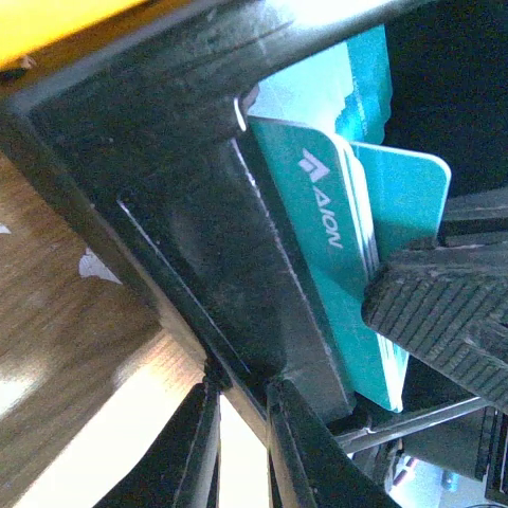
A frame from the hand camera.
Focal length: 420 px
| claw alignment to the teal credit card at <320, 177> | right by 1 centimetre, up by 6 centimetres |
